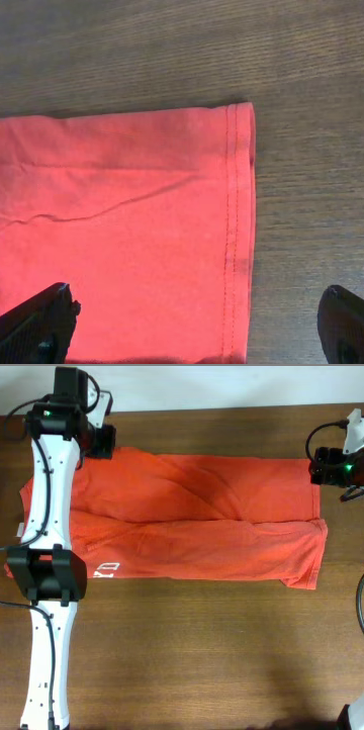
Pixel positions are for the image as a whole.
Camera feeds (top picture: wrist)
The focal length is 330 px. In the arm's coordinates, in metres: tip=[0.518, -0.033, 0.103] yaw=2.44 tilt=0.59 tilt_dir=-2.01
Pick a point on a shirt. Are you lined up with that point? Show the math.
Shirt: pixel (79, 203)
Spot straight below the gripper: (228, 263)
Offset right in the picture ≈ -0.101 m
Offset up in the picture ≈ 0.037 m
Picture right, in the arm's axes = (cos(yaw), sin(yaw)) = (cos(2.44), sin(2.44)) = (-0.764, 0.645)
Picture up, in the arm's axes = (-sin(yaw), cos(yaw)) = (-0.645, -0.764)
Move = offset right · picture right + offset up · picture up = -0.101 · (-0.764, 0.645) + 0.037 · (-0.645, -0.764) = (0.053, -0.093) m
New position = tip + move = (0.518, -0.033) + (0.053, -0.093) = (0.571, -0.126) m
Length of the move = √(0.053² + (-0.093)²) = 0.107 m
Lined up (within 0.02 m)? 0.107 ≥ 0.02, so no
